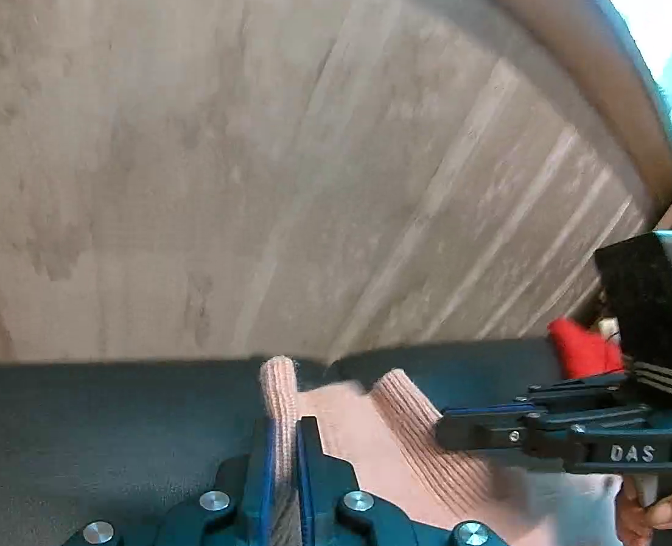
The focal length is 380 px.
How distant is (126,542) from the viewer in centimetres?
5.3

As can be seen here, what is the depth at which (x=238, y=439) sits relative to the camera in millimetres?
177

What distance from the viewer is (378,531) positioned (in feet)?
0.205

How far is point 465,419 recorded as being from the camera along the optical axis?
17.9 cm

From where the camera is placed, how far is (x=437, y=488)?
18.0 cm

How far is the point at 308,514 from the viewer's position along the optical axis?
71 mm

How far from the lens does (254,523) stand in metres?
0.064

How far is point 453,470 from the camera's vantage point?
183mm

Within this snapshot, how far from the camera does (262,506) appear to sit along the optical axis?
0.070m
